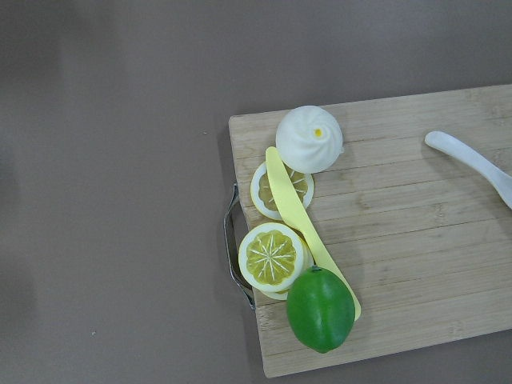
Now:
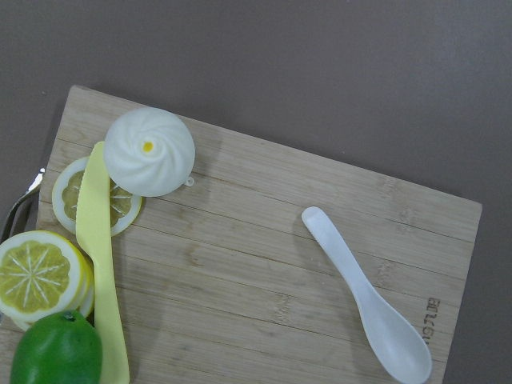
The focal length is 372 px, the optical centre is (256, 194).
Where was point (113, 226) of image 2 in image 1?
[302, 203]
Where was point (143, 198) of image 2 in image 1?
[313, 176]
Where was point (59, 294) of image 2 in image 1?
[292, 262]
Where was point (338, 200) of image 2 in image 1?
[445, 120]
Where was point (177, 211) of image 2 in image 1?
[338, 176]
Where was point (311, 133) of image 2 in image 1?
[400, 81]
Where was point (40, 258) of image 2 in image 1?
[270, 243]
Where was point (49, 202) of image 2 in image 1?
[251, 206]
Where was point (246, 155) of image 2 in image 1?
[367, 115]
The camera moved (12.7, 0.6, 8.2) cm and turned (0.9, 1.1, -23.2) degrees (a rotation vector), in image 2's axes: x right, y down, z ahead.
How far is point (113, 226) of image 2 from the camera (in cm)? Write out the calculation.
Match in image 1: (302, 203)
Lens distortion: small
Without the rotation = (302, 203) rotated by (-0.9, -1.1, 23.2) degrees = (287, 225)
Shift in x = 287 - 113 = 174 px
Pixels from centre = 287 - 256 = 31 px
Depth = (focal length × move right - pixels from centre × move ahead) / shift = (372 × 12.7 - 31 × 8.2) / 174 = (4724.4 - 254.2) / 174 = 4470.2 / 174 = 25.7 cm
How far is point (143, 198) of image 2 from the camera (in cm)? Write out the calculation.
Match in image 1: (313, 176)
Lens distortion: small
Without the rotation = (313, 176) rotated by (-0.9, -1.1, 23.2) degrees = (307, 204)
Shift in x = 307 - 143 = 164 px
Pixels from centre = 307 - 256 = 51 px
Depth = (focal length × move right - pixels from centre × move ahead) / shift = (372 × 12.7 - 51 × 8.2) / 164 = (4724.4 - 418.2) / 164 = 4306.2 / 164 = 26.3 cm
